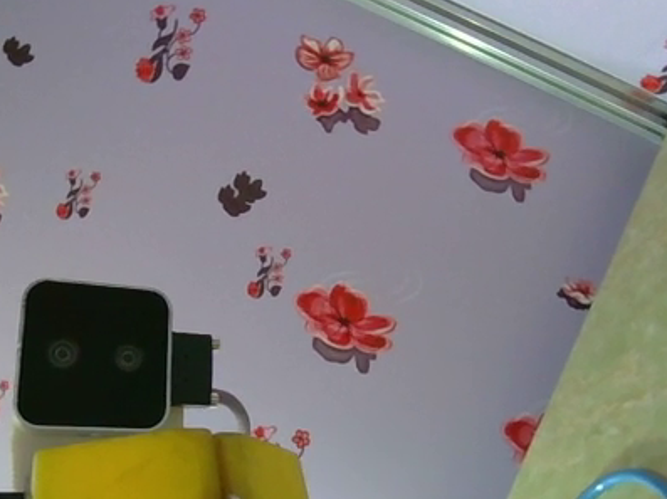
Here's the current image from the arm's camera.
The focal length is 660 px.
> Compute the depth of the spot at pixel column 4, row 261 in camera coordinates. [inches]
approx. 28.3 in
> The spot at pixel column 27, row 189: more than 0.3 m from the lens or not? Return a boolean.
true
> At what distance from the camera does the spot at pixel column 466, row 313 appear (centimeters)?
approx. 77.4 cm
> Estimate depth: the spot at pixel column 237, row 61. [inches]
approx. 31.9 in
